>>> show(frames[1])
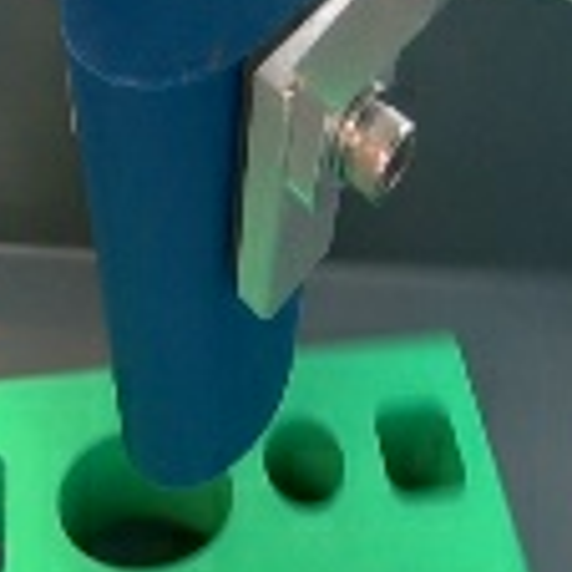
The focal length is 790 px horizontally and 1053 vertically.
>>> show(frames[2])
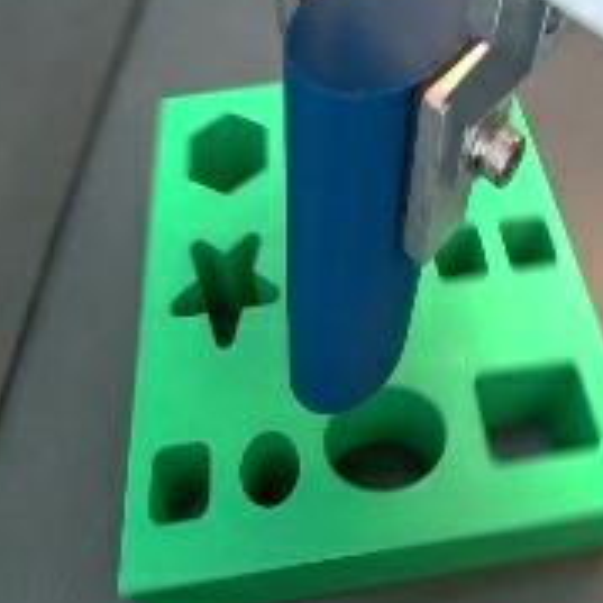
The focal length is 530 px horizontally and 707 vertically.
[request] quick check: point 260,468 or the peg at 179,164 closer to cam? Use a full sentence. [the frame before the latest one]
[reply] Comparing point 260,468 with the peg at 179,164, the nearer to the camera is the peg at 179,164.
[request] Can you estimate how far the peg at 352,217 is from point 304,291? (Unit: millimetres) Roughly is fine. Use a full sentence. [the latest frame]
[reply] Point 304,291 and the peg at 352,217 sit about 31 mm from each other.
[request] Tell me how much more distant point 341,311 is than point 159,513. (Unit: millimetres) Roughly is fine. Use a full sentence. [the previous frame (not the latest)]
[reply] The distance from the camera to point 341,311 exceeds that to point 159,513 by 72 mm.
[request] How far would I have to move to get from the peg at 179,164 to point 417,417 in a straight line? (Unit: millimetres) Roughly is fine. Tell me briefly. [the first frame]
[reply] The peg at 179,164 and point 417,417 are 178 mm apart.
